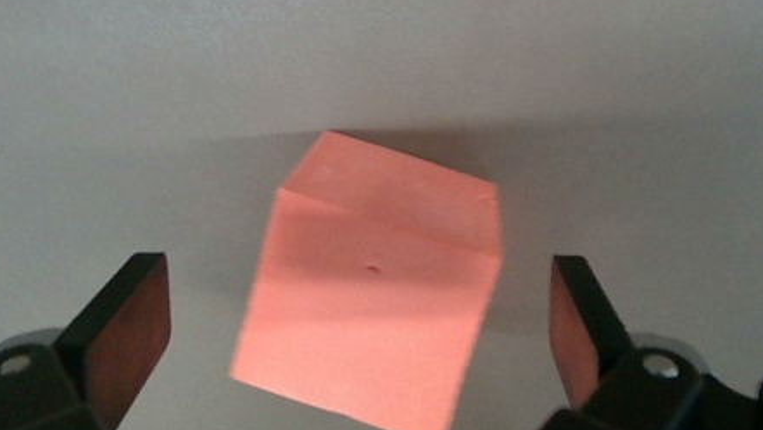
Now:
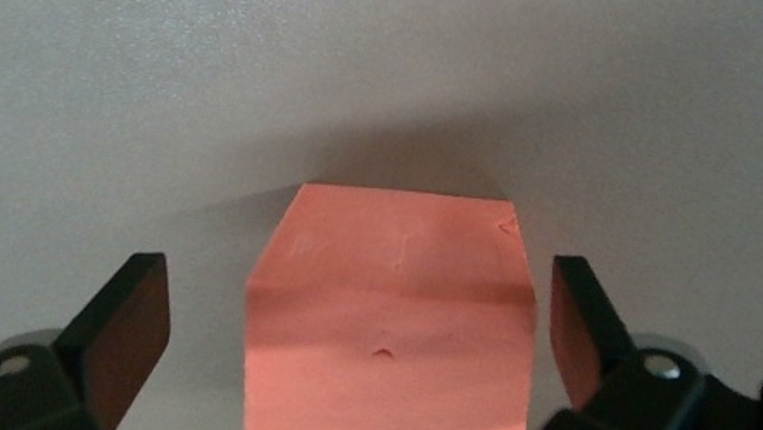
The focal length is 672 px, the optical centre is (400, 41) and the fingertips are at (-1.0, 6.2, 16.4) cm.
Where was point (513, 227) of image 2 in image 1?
[494, 201]
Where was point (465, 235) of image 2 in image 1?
[453, 199]
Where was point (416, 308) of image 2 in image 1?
[406, 241]
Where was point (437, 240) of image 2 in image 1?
[430, 197]
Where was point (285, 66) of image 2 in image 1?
[313, 31]
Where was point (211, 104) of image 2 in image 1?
[246, 52]
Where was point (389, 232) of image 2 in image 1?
[392, 182]
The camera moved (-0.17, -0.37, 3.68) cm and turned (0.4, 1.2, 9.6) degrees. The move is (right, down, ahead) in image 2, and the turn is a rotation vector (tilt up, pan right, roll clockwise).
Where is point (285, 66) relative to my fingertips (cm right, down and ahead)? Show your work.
Match in image 1: (313, 31)
Lens distortion: small
Without the rotation = (313, 31) rotated by (-0.4, -1.2, -9.6) degrees = (299, 52)
Shift in x = 299 − 285 = 14 px
Pixels from centre = 299 − 400 = -101 px
Depth = (focal length × move right − pixels from centre × move ahead) ÷ shift = (672 × (-0.17) − (-101) × 3.68) ÷ 14 = (-114.24 − (-371.68)) ÷ 14 = 257.44 ÷ 14 = 18.4 cm
Right of the camera = (x − centre x) × depth ÷ focal length = (285 − 400) × 18.4 ÷ 672 = -3.1 cm
Down from the camera = (y − centre y) × depth ÷ focal length = (66 − 41) × 18.4 ÷ 672 = 0.7 cm
From the fingertips = (right, down, depth) − fingertips = (-3.1, 0.7, 18.4) − (-1.0, 6.2, 16.4) = (-2.1, -5.5, 2.0) cm
Between the fingers? no
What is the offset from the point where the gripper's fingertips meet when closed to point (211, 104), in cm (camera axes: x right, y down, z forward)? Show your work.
Match in image 1: (246, 52)
Lens distortion: small
Without the rotation = (246, 52) rotated by (-0.4, -1.2, -9.6) degrees = (236, 84)
Shift in x = 236 − 211 = 25 px
Pixels from centre = 236 − 400 = -164 px
Depth = (focal length × move right − pixels from centre × move ahead) ÷ shift = (672 × (-0.17) − (-164) × 3.68) ÷ 25 = (-114.24 − (-603.52)) ÷ 25 = 489.28 ÷ 25 = 19.6 cm
Right of the camera = (x − centre x) × depth ÷ focal length = (211 − 400) × 19.6 ÷ 672 = -5.5 cm
Down from the camera = (y − centre y) × depth ÷ focal length = (104 − 41) × 19.6 ÷ 672 = 1.8 cm
From the fingertips = (right, down, depth) − fingertips = (-5.5, 1.8, 19.6) − (-1.0, 6.2, 16.4) = (-4.5, -4.4, 3.2) cm
Between the fingers? no
